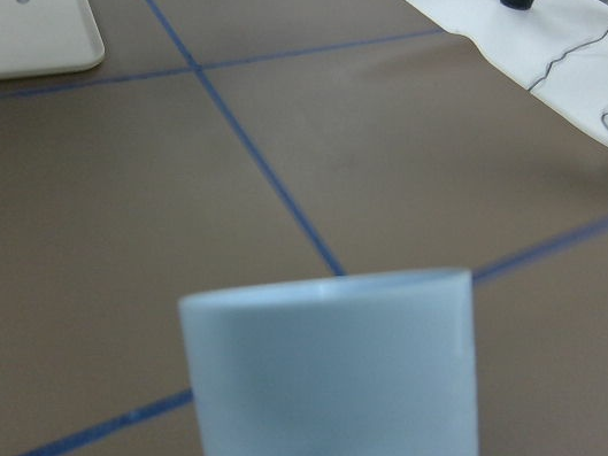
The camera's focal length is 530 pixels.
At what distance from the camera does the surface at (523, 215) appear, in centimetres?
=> 52.9 cm.
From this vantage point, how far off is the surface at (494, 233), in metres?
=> 0.506 m.
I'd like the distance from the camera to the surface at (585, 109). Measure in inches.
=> 35.4 in.
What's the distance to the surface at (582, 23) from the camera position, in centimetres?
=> 115.7 cm.
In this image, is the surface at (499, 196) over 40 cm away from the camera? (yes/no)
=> Yes.
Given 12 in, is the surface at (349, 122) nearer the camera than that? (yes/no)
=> No.
